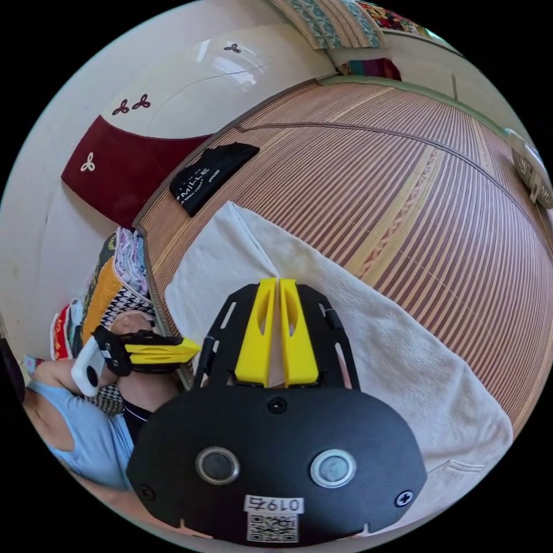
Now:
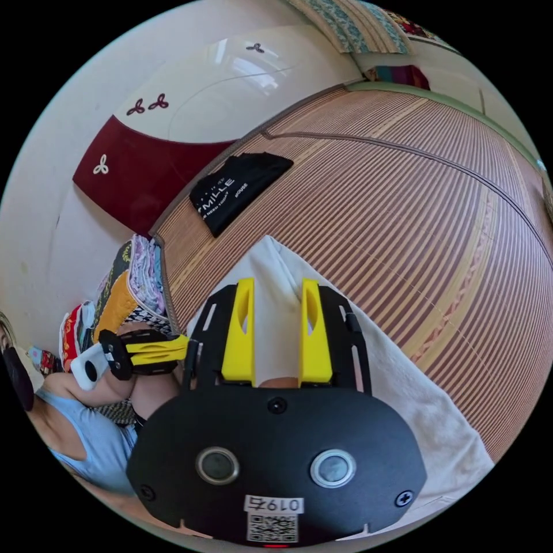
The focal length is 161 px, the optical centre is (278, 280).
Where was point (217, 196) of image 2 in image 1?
[194, 184]
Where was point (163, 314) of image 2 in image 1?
[147, 296]
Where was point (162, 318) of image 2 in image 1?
[145, 300]
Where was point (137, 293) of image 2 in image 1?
[122, 275]
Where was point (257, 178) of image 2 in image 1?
[228, 164]
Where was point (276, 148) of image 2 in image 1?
[247, 139]
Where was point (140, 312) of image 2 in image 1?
[124, 293]
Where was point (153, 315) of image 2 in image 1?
[137, 296]
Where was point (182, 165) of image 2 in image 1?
[162, 159]
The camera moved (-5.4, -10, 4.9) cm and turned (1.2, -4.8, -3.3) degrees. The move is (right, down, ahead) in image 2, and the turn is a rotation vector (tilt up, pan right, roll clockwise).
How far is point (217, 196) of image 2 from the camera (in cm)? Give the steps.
Same point in image 1: (194, 184)
Lens distortion: too large to triangulate
Depth by eye ≈ 63.1 cm
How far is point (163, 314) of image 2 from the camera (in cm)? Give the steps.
Same point in image 1: (147, 296)
Lens distortion: too large to triangulate
Depth by eye ≈ 59.4 cm
